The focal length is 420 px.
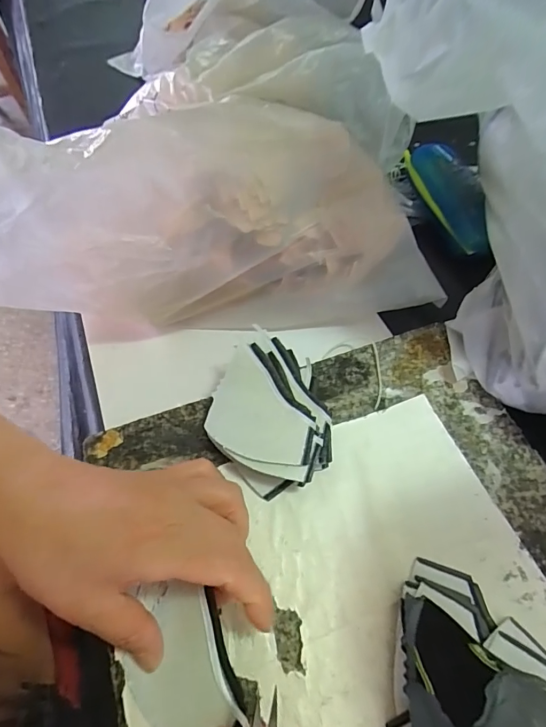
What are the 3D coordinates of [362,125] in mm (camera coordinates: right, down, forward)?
(86, -228, 403)

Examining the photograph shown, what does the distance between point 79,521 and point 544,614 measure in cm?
26.1

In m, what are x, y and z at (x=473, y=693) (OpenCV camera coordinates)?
(0.099, 0.163, 0.208)

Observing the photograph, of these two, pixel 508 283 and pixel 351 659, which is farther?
pixel 508 283

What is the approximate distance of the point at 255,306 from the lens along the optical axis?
1.236 feet

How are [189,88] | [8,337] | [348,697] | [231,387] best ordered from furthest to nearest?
1. [8,337]
2. [189,88]
3. [231,387]
4. [348,697]

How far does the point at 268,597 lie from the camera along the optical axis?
0.703 ft

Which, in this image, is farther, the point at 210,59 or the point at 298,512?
the point at 210,59

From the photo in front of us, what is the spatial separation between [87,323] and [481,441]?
331mm

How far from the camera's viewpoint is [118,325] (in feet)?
1.237

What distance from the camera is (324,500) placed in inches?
10.94

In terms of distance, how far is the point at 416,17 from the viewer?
0.775 ft

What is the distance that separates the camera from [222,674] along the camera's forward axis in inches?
8.62

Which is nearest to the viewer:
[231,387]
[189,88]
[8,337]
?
[231,387]

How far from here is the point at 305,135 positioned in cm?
32.4

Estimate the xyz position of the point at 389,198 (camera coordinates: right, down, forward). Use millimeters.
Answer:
(102, -145, 369)

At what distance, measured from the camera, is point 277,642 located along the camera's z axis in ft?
0.789

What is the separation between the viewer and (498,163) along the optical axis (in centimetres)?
34.5

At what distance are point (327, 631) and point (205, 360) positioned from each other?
0.732 feet

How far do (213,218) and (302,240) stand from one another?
0.078 meters

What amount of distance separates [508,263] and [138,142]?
27.0cm

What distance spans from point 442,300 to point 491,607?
0.777 feet
